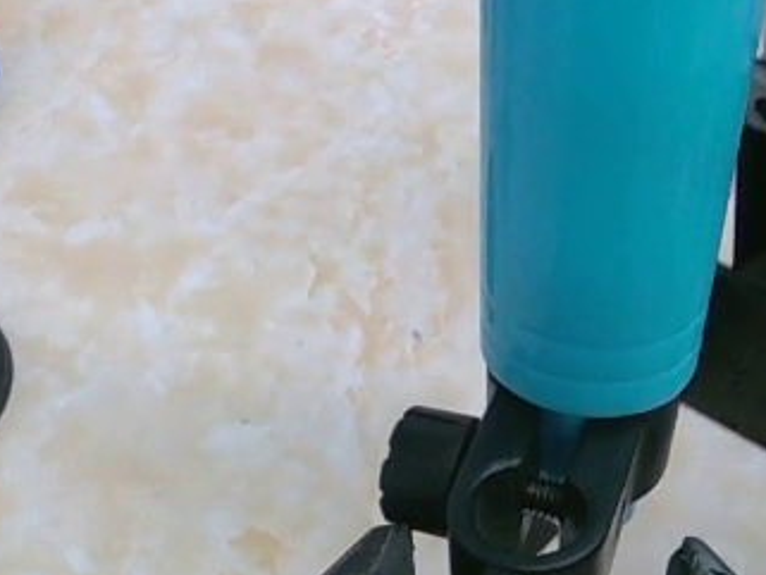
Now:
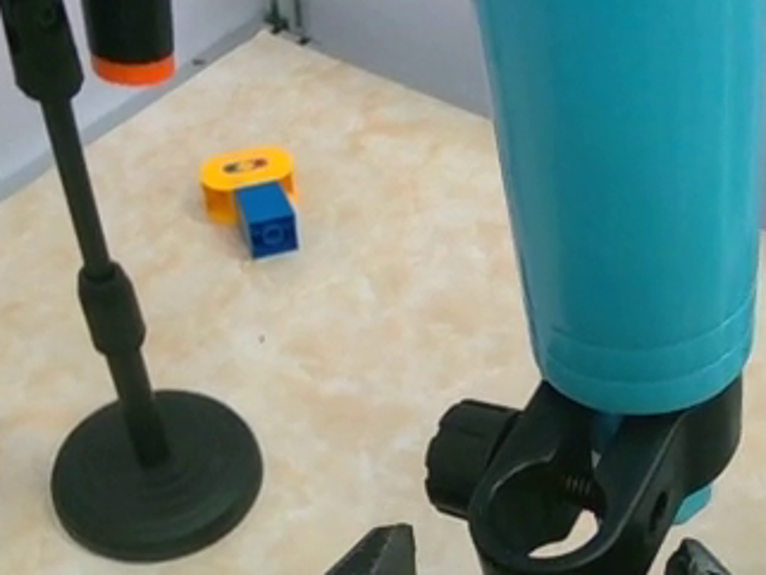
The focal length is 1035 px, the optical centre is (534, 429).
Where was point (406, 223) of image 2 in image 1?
[136, 19]
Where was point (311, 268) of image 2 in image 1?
[21, 95]
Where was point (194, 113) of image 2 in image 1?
out of view
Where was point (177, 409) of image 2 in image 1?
out of view
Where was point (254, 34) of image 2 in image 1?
out of view
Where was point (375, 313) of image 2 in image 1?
[120, 134]
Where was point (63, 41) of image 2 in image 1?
out of view
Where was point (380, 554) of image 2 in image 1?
on the gripper
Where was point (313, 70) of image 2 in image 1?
out of view
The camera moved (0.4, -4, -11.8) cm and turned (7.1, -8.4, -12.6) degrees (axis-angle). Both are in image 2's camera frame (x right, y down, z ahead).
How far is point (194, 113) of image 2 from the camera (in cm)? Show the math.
In image 1: out of view, so can't triangulate
Depth by eye ≈ 78.9 cm
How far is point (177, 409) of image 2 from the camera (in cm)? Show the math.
In image 1: out of view, so can't triangulate
Depth by eye ≈ 58.0 cm
